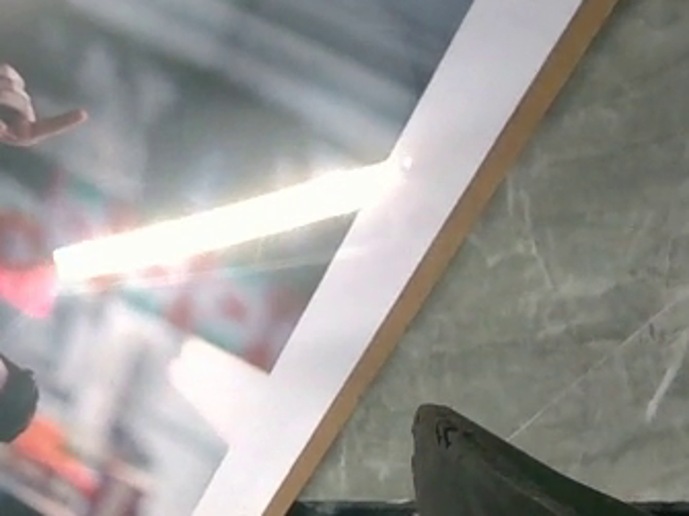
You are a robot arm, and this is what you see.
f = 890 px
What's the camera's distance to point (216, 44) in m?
around 0.187 meters
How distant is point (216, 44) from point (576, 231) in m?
around 0.084 meters
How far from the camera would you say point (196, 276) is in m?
around 0.213 meters
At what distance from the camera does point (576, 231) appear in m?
around 0.194 meters
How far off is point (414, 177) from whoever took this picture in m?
around 0.191 meters
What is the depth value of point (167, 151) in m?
around 0.200 meters
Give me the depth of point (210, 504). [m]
around 0.243 meters
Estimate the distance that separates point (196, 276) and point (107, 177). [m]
around 0.032 meters
